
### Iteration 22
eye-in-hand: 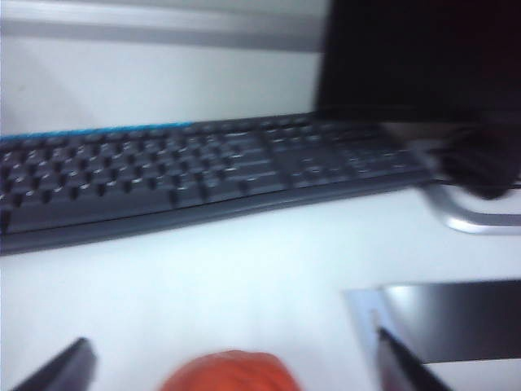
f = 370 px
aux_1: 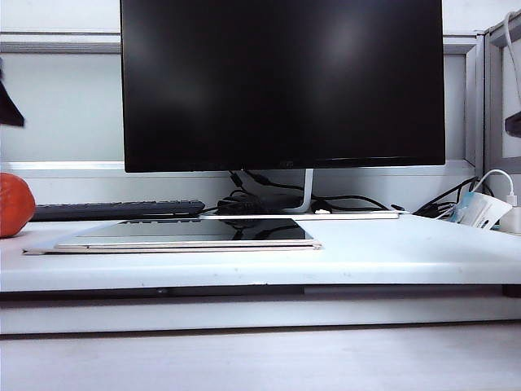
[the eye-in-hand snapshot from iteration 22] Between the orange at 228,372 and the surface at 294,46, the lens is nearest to the orange at 228,372.

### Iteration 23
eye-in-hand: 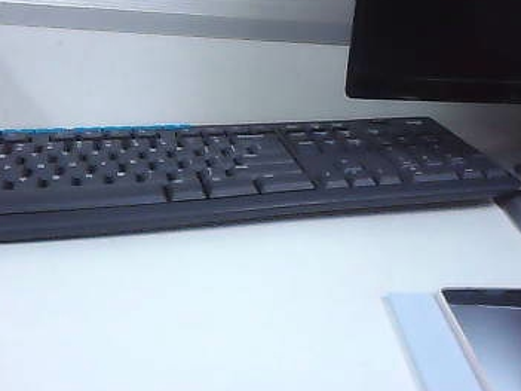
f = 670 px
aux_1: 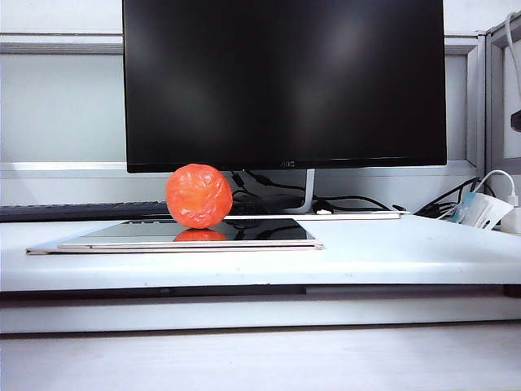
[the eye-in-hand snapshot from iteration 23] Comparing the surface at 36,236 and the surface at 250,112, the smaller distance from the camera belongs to the surface at 36,236.
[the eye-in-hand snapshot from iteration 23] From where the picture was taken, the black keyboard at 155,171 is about 443 mm away.
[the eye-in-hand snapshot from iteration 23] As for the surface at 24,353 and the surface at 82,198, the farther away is the surface at 82,198.
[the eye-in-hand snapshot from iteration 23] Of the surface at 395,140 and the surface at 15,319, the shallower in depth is the surface at 15,319.
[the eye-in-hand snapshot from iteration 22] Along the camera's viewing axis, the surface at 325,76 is 280 mm out.
